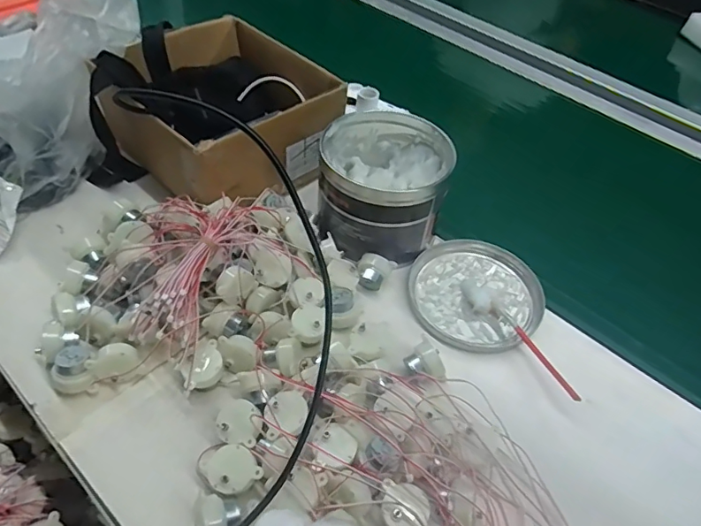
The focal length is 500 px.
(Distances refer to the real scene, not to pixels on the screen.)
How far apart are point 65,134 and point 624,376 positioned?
576 millimetres

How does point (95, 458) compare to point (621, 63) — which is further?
point (621, 63)

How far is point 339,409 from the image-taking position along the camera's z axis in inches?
14.25

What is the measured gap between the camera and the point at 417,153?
0.523 meters

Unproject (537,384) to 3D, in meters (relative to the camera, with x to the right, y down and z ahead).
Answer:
(0.164, 0.107, 0.428)

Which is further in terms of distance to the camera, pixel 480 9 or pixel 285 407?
pixel 480 9

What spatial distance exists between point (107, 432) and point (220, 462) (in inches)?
4.00

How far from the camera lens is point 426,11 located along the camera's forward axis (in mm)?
903

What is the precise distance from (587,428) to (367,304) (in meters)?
0.214

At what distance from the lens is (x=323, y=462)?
347 millimetres

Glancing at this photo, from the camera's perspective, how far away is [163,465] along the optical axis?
360 millimetres

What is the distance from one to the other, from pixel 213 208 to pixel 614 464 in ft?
1.295

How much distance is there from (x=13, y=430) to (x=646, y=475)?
0.561m

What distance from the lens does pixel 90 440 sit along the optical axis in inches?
14.52

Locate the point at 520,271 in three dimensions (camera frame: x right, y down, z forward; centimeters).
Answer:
(17.4, 0.9, 50.4)

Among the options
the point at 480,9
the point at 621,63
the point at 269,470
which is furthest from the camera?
the point at 480,9

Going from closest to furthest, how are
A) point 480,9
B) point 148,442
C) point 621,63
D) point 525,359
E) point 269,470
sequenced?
point 269,470 → point 148,442 → point 525,359 → point 621,63 → point 480,9

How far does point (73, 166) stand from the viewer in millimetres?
523

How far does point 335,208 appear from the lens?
0.479 meters

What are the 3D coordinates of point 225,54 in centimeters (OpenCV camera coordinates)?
(-15.0, -25.2, 61.2)

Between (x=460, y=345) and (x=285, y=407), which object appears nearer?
(x=285, y=407)

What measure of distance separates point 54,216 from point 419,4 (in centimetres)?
72.4

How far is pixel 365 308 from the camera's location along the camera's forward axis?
463 mm
